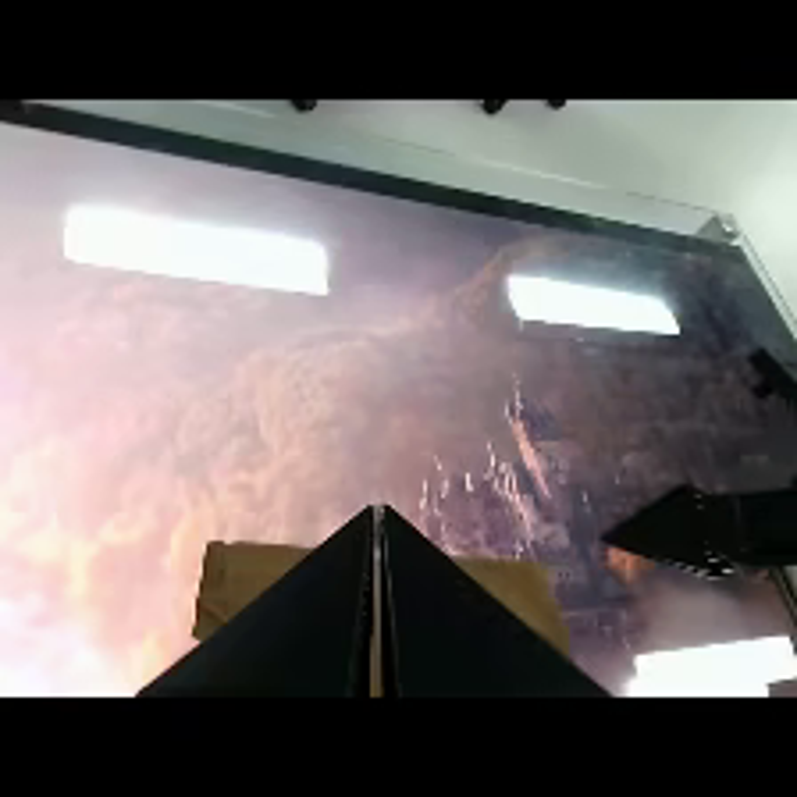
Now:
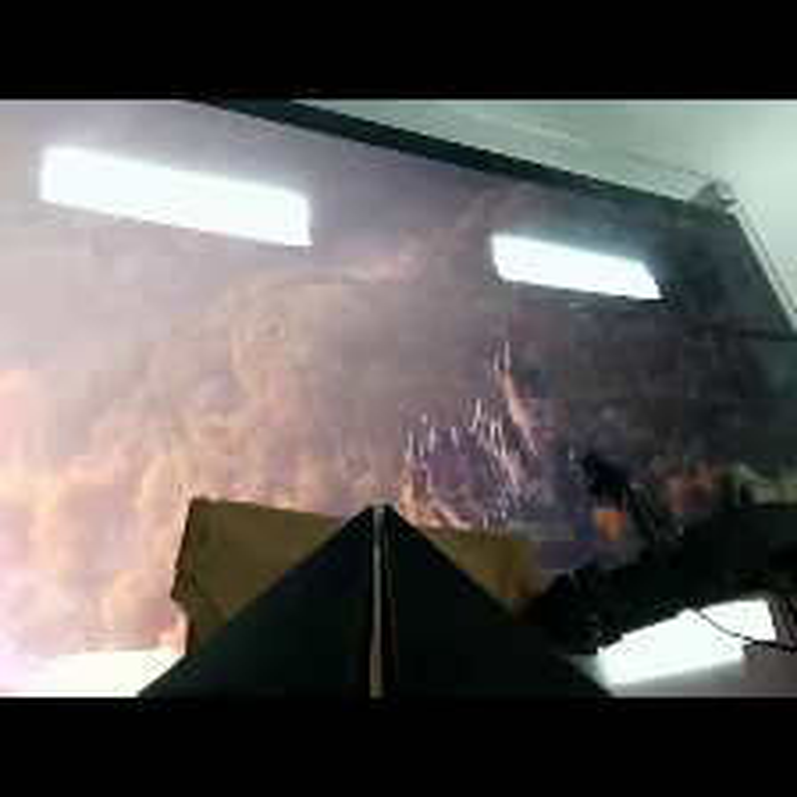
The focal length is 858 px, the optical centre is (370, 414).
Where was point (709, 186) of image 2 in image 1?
[713, 221]
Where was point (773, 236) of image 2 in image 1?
[778, 264]
